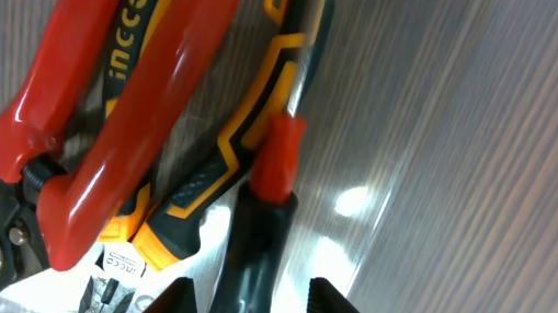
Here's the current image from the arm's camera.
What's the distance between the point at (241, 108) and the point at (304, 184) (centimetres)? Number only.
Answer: 4.4
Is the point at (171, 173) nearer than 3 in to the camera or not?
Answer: no
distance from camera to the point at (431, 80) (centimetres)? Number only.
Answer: 13.0
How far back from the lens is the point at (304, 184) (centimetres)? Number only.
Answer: 13.5
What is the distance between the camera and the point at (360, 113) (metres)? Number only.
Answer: 0.130
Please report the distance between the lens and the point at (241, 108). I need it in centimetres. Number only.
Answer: 10.4
